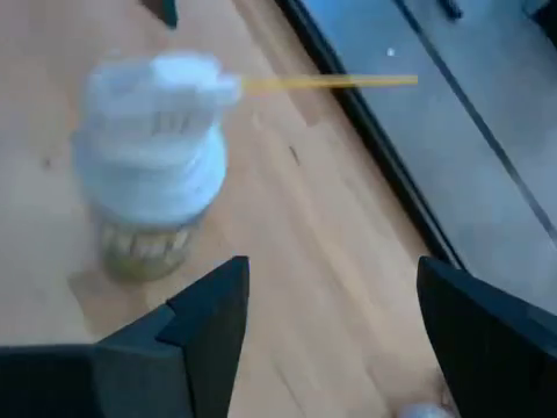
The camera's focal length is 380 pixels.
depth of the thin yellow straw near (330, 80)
43.0 cm from the camera.

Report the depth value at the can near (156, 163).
18.0 cm or so.

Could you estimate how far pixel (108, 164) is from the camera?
Somewhere near 18.4 cm.

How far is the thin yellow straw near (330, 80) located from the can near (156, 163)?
Best guess: 30.4 cm.

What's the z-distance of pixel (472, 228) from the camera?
Its depth is about 153.9 cm.

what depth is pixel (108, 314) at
It's roughly 28.8 cm from the lens.

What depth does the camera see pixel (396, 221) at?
40.9 cm from the camera.

